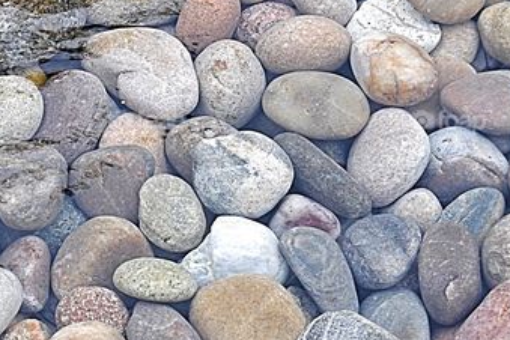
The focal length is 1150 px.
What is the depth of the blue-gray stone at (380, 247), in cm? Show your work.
Edge pixels: (341, 241), (421, 241)
True size ≈ 16.3 cm
Size in pixels = 421 - 341 = 80 px
Distance from the camera = focal length · true size / size in pixels = 1150 · 16.3 / 80 = 234.3 cm
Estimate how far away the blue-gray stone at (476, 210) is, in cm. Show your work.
Edge pixels: (453, 200), (499, 219)
True size ≈ 10.2 cm
Size in pixels = √((499 - 453)² + (219 - 200)²) = 50 px
Distance from the camera = focal length · true size / size in pixels = 1150 · 10.2 / 50 = 234.6 cm
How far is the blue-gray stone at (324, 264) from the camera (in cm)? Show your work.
Edge pixels: (298, 226), (342, 310)
True size ≈ 19.0 cm
Size in pixels = √((342 - 298)² + (310 - 226)²) = 95 px
Distance from the camera = focal length · true size / size in pixels = 1150 · 19.0 / 95 = 230.0 cm
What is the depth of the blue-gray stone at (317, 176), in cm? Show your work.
Edge pixels: (275, 137), (367, 214)
True size ≈ 25.5 cm
Size in pixels = √((367 - 275)² + (214 - 137)²) = 120 px
Distance from the camera = focal length · true size / size in pixels = 1150 · 25.5 / 120 = 244.4 cm
